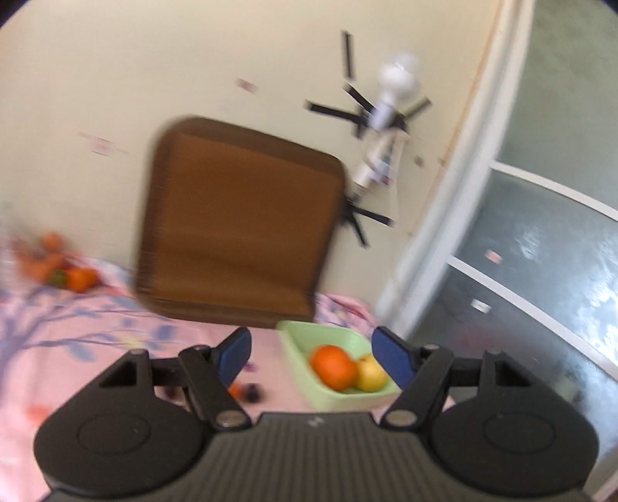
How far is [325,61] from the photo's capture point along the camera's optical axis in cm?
44.5

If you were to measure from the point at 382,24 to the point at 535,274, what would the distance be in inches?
25.24

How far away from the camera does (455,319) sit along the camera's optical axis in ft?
2.100

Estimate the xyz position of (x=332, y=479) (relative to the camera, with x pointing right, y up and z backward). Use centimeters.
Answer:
(0.3, -3.8, -4.1)

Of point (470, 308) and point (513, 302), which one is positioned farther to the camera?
point (470, 308)

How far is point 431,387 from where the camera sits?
7.0 cm

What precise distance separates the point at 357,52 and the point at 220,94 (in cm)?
29.2

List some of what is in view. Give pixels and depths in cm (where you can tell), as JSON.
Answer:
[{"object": "brown cushion", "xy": [240, 220], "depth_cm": 49.9}, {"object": "green bowl", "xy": [294, 340]}, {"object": "yellow fruit", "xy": [371, 373], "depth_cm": 40.6}, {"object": "pink floral cloth", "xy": [97, 328], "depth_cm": 29.4}]

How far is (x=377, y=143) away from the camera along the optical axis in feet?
1.795

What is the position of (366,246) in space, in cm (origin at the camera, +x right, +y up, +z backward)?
(12.5, 4.6, -70.2)

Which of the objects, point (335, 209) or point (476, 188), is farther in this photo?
point (476, 188)

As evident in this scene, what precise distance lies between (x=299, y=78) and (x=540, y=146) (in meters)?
0.592

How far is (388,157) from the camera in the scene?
560 mm

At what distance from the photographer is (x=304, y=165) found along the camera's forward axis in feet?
1.675

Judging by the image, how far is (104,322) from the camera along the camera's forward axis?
0.313m

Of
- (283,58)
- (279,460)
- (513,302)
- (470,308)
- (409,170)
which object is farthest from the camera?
(409,170)

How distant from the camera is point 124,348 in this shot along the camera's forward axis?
0.292 metres

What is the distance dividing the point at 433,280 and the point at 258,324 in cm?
45.5
